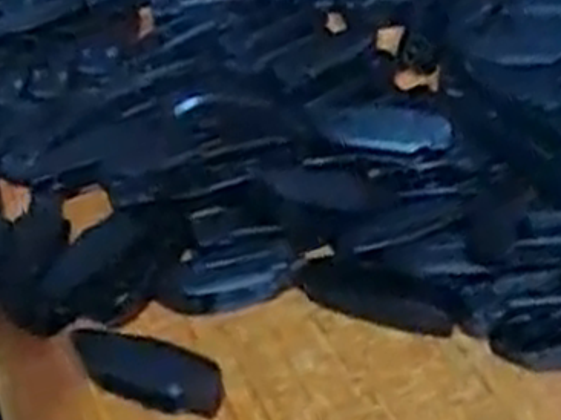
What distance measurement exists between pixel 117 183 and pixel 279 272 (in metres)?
0.079

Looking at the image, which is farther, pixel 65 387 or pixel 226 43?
pixel 226 43

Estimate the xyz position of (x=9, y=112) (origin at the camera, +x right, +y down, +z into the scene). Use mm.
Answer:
(-117, -42, 499)

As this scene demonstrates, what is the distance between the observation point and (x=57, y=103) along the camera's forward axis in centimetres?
50.1

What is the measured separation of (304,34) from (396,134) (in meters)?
0.091

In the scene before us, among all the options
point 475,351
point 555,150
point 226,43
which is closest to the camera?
point 475,351

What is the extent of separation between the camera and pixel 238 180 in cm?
45.0

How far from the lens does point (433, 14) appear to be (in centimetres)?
54.4

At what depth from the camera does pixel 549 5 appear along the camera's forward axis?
1.754 ft

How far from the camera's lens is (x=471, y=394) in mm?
406

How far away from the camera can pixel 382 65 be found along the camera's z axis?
52.4 cm

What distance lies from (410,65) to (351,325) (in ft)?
0.496

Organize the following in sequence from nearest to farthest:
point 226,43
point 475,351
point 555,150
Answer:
point 475,351 → point 555,150 → point 226,43

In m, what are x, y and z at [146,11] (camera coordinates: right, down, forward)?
(-0.064, -0.094, 0.544)

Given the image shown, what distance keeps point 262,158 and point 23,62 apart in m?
0.137

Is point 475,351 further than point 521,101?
No

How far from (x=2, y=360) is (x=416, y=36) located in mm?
240

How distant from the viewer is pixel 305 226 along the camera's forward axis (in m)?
0.444

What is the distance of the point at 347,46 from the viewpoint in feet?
1.736

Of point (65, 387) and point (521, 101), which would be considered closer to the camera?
point (65, 387)

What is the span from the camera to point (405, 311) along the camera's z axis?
42.6 centimetres

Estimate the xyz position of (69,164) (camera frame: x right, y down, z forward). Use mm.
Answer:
(-87, -19, 476)

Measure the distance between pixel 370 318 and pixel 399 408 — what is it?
0.038 metres
